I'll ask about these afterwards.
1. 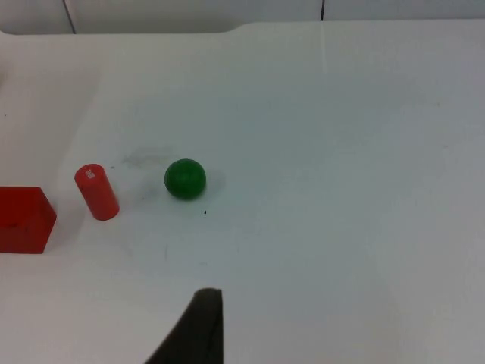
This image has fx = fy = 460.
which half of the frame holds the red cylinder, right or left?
left

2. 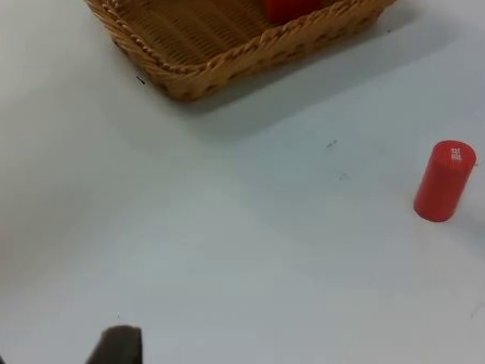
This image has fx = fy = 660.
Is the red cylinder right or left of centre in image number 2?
right

